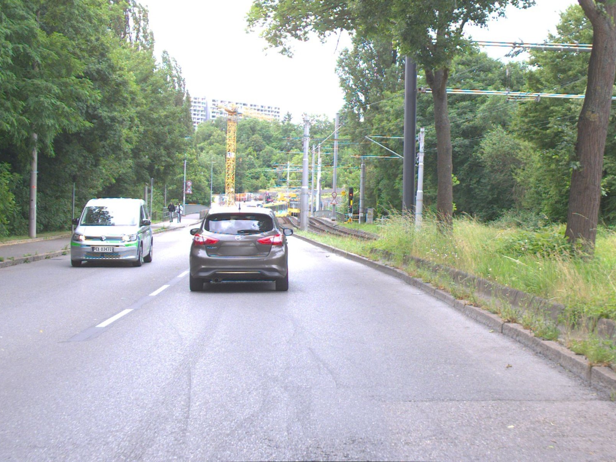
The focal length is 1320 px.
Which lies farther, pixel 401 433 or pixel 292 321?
pixel 292 321

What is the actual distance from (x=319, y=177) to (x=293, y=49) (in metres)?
40.2

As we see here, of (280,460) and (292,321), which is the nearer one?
(280,460)

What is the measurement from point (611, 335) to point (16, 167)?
40817mm

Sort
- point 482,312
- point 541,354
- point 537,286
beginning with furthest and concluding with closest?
point 482,312, point 537,286, point 541,354

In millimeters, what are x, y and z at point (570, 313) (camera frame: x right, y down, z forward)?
(2923, 909, 14672)

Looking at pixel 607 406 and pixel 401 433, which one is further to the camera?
pixel 607 406

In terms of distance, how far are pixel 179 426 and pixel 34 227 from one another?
45.8 meters

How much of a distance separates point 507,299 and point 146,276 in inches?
514

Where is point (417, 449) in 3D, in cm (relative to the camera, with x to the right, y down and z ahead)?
(70, 139, 847)

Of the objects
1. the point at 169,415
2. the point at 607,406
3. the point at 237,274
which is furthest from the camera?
the point at 237,274

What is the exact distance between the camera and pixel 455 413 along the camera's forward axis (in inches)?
387

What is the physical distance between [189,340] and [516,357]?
12.5ft

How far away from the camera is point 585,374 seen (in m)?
11.9

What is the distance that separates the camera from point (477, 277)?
21728 millimetres

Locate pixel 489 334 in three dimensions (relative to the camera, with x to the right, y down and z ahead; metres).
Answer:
(2.19, 1.25, 15.93)

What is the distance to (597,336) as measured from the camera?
13191 mm

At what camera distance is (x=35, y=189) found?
2085 inches

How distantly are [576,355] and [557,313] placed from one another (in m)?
2.85

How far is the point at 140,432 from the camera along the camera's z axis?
29.2ft

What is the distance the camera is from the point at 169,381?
11475 millimetres

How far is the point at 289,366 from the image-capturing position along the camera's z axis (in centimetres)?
1267

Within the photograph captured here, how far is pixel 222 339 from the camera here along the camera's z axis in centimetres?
1521
